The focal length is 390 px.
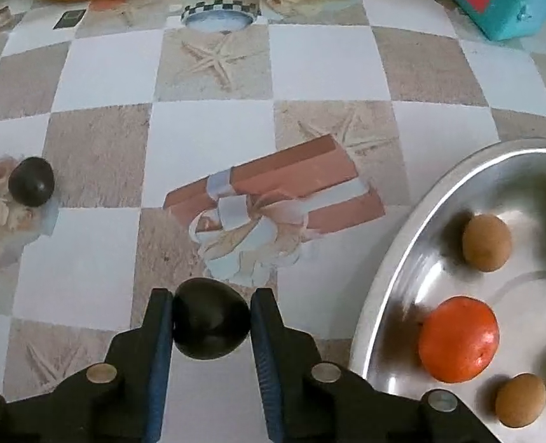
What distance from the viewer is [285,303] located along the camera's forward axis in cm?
17.1

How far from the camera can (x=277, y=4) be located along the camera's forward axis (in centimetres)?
23.3

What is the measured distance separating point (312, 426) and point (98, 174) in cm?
16.9

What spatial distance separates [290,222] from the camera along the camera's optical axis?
183 mm

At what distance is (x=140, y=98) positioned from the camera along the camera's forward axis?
205 mm

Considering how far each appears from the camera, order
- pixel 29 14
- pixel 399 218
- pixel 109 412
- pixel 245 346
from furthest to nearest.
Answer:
pixel 29 14, pixel 399 218, pixel 245 346, pixel 109 412

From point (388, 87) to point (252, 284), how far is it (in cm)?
13.5

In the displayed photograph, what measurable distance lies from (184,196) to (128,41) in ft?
0.395

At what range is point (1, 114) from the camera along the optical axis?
0.670 ft

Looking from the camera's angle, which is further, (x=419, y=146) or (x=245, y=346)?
(x=419, y=146)

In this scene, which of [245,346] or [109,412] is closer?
[109,412]

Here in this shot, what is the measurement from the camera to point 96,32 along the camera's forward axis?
0.226 metres

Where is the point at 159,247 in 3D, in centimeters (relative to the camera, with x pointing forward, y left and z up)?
(17.8, 5.3, -1.3)

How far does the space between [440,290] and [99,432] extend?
6.14 inches

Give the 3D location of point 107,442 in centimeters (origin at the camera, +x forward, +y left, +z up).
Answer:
(6.2, 3.0, -4.4)

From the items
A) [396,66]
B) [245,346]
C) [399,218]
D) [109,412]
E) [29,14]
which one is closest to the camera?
[109,412]

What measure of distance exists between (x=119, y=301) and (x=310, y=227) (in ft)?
0.314

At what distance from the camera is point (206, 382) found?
15.8 cm

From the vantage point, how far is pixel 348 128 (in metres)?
0.200

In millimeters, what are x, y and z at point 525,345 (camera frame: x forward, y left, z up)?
(163, -132, -64)

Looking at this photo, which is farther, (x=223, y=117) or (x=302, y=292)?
(x=223, y=117)

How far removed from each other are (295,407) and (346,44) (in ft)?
0.690

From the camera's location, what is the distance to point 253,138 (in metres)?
0.197
